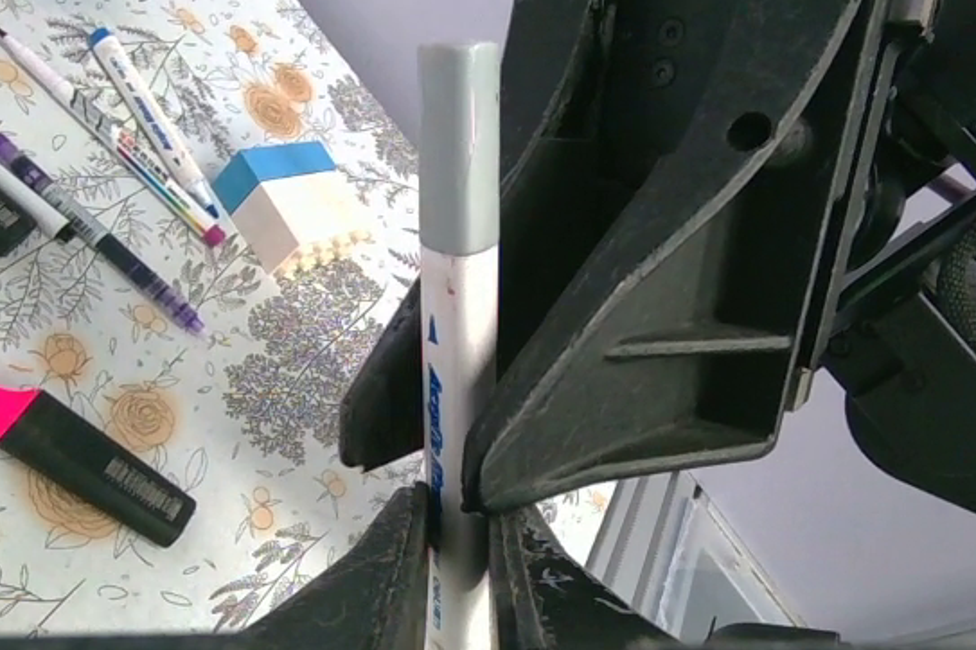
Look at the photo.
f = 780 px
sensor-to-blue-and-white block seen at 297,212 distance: 40 centimetres.
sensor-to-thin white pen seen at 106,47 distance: 39 centimetres.
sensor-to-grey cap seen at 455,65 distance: 11 centimetres.
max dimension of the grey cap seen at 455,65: 3 centimetres.
